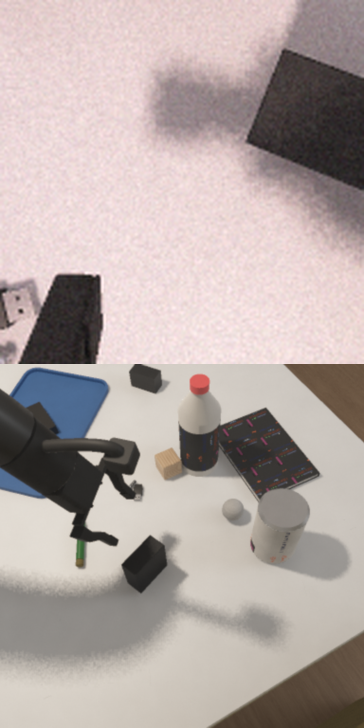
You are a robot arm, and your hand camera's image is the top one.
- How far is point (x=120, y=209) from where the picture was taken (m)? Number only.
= 0.273
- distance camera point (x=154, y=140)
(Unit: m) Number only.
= 0.268
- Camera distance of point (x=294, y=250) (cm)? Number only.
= 25.9
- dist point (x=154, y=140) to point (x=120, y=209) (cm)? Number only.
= 3.1
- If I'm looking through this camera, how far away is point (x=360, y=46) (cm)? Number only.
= 25.0
